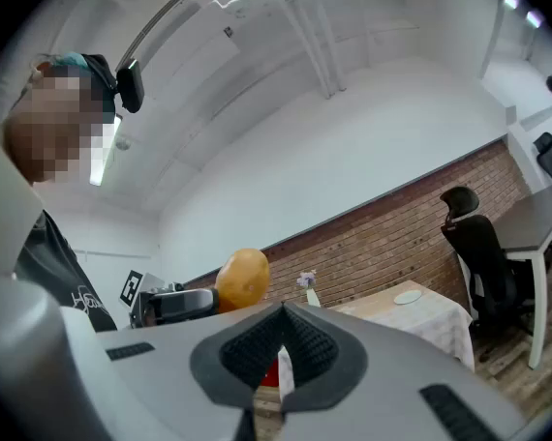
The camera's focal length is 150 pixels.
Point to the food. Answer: column 242, row 279
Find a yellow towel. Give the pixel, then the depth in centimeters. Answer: I can't tell, because I don't see any yellow towel.
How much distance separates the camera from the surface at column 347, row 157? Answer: Maybe 121 centimeters.
